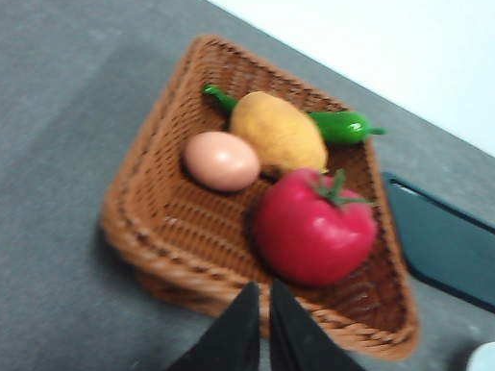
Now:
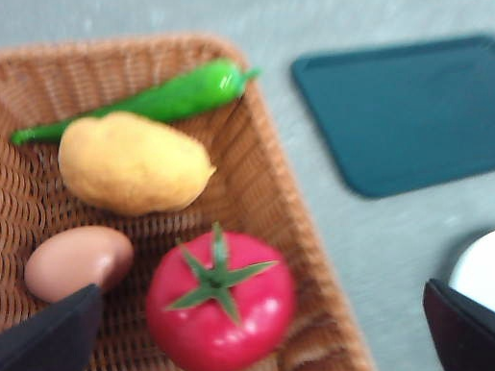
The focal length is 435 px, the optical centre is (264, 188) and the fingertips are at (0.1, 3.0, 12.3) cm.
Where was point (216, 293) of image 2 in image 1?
[330, 197]
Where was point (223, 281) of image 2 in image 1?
[336, 197]
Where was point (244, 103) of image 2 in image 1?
[362, 147]
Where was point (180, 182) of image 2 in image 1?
[309, 154]
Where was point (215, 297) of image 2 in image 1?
[329, 199]
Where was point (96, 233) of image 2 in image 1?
[244, 146]
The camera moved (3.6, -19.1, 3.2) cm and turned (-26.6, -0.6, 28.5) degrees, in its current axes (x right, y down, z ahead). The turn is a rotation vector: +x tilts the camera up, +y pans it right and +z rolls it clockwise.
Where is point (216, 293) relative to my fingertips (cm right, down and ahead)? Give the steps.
Match in image 1: (330, 197)
Lens distortion: small
With the camera's turn undone = (330, 197) rotated by (26.6, 0.6, -28.5) degrees = (285, -50)
Parallax in y = -50 - 293 = -343 px
Pixels from centre = -50 - 188 = -238 px
Depth = (focal length * move down - pixels from centre * move ahead) / parallax = (435 * (-19.1) - (-238) * 3.2) / (-343) = (-8308.5 - (-761.6)) / (-343) = -7546.9 / (-343) = 22.0 cm
Right of the camera = (x - centre x) * depth / focal length = (216 - 264) * 22.0 / 435 = -2.4 cm
Down from the camera = (y - centre y) * depth / focal length = (293 - 188) * 22.0 / 435 = 5.3 cm
Offset = (right, down, depth) - fingertips = (-2.4, 5.3, 22.0) - (0.1, 3.0, 12.3) = (-2.5, 2.3, 9.7) cm
Between the fingers? no
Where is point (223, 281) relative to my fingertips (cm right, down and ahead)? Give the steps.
Match in image 1: (336, 197)
Lens distortion: small
With the camera's turn undone = (336, 197) rotated by (26.6, 0.6, -28.5) degrees = (291, -54)
Parallax in y = -54 - 281 = -335 px
Pixels from centre = -54 - 188 = -242 px
Depth = (focal length * move down - pixels from centre * move ahead) / parallax = (435 * (-19.1) - (-242) * 3.2) / (-335) = (-8308.5 - (-774.4)) / (-335) = -7534.1 / (-335) = 22.5 cm
Right of the camera = (x - centre x) * depth / focal length = (223 - 264) * 22.5 / 435 = -2.1 cm
Down from the camera = (y - centre y) * depth / focal length = (281 - 188) * 22.5 / 435 = 4.8 cm
Offset = (right, down, depth) - fingertips = (-2.1, 4.8, 22.5) - (0.1, 3.0, 12.3) = (-2.2, 1.8, 10.2) cm
Between the fingers? no
